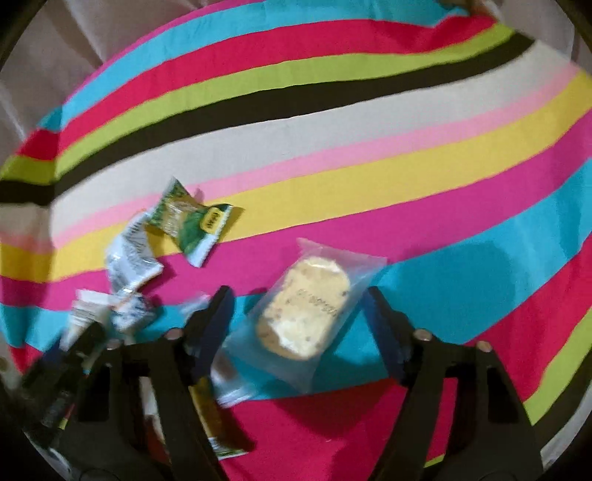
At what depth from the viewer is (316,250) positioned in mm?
130

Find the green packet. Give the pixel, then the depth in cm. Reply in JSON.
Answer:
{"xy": [188, 218], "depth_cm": 15.0}

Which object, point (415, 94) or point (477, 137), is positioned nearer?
point (477, 137)

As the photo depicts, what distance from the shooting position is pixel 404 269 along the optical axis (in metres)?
0.121

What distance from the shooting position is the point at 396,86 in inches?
7.91

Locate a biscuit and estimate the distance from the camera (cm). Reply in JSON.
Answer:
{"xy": [306, 315], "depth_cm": 10.7}

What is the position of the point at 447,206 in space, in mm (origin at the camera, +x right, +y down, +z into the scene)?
(106, -20, 136)

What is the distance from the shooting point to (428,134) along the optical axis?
0.169m

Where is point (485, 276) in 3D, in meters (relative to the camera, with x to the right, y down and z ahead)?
(0.119, 0.026, 0.106)

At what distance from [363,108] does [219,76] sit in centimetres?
17.2

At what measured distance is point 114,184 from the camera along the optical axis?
195mm

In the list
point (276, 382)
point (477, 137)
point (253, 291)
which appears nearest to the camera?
point (276, 382)

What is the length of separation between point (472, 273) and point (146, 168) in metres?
0.297

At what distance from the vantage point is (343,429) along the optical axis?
8.1 centimetres

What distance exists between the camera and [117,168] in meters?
0.201

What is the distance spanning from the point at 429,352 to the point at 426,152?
0.524 ft

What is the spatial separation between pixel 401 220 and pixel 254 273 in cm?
9.9

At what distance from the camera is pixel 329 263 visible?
4.65 inches

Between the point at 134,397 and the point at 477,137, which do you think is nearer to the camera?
the point at 134,397
